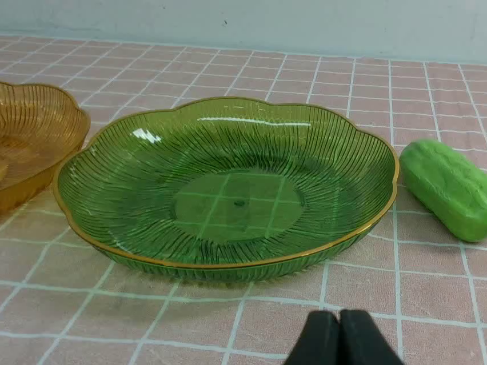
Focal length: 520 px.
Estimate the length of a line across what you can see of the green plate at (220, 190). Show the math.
Real span: about 23.2 cm
Edge pixels: (55, 176), (392, 202)
Apparent span = sqrt((392 - 55)^2 + (202 - 176)^2) = 338 px
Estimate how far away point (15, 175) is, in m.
0.431
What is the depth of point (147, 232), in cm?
38.0
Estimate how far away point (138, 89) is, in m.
0.600
